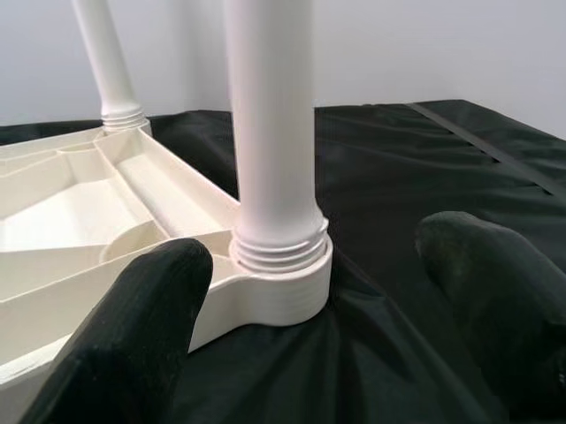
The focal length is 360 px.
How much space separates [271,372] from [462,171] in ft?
0.89

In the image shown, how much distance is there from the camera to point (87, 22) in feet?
1.03

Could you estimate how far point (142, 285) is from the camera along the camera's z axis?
0.07 metres

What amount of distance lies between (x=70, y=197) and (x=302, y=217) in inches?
9.36

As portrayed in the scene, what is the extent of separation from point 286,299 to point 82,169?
0.26 m

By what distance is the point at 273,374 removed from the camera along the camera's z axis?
0.491 ft

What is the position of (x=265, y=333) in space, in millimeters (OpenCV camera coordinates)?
(-9, 60, 169)

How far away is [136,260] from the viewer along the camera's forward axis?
80 mm

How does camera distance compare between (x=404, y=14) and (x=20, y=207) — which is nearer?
(x=20, y=207)

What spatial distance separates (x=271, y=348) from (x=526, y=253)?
4.70 inches

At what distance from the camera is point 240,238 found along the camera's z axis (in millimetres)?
177

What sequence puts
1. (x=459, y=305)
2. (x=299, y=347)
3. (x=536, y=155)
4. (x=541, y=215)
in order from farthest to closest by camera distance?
1. (x=536, y=155)
2. (x=541, y=215)
3. (x=299, y=347)
4. (x=459, y=305)

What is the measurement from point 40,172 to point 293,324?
26.5cm

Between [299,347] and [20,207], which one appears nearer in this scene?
[299,347]

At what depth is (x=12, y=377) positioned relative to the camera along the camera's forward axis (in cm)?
12.0

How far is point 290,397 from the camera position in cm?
14.0

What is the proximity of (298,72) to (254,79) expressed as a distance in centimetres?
1.8

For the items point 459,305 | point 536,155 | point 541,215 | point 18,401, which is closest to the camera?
point 459,305

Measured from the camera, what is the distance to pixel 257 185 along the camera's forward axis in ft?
0.53

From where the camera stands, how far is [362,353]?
0.511 feet

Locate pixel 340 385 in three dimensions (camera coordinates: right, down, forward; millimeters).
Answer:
(22, 72, 143)

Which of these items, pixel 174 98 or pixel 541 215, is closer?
pixel 541 215

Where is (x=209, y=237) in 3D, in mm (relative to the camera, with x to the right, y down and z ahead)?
(-41, 16, 194)
